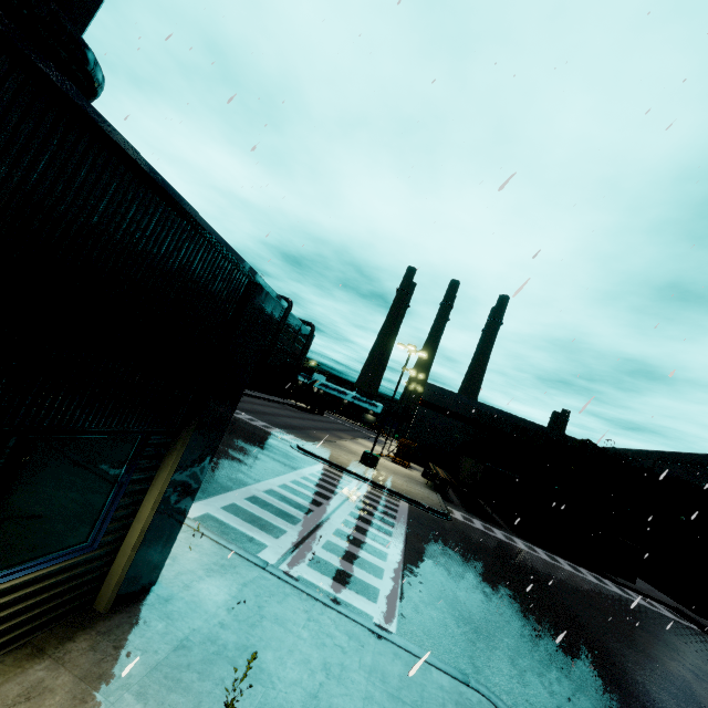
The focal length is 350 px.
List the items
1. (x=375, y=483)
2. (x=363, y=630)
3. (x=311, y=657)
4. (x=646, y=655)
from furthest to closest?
(x=375, y=483)
(x=646, y=655)
(x=363, y=630)
(x=311, y=657)

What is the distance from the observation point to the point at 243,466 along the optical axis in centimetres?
1485

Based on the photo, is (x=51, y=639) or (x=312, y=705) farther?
(x=312, y=705)

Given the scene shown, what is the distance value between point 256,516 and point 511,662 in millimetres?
7284

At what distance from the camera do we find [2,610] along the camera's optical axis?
3.49 metres

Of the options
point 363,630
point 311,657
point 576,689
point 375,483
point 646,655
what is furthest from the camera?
point 375,483

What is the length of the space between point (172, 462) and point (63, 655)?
86.1 inches

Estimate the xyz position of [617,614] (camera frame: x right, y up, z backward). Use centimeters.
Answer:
(1197, -1182, -1606)

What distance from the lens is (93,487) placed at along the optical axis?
13.7ft

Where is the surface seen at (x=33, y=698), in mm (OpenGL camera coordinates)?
(-3075, -3308, -3398)

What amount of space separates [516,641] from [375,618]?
457cm

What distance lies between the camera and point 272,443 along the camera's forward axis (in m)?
22.5

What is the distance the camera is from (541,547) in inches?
1007

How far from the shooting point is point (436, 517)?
20.7m

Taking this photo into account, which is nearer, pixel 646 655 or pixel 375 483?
pixel 646 655

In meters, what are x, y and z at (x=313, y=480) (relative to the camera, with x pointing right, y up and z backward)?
(-1.97, -6.19, -17.30)

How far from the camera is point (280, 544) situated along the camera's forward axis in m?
9.23

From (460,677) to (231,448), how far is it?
13.2 metres

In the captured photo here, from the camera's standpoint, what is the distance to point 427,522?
18.4m

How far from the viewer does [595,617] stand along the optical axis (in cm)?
1421

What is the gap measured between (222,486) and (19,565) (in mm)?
8386

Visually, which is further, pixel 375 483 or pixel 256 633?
pixel 375 483

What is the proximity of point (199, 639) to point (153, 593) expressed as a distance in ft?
3.55
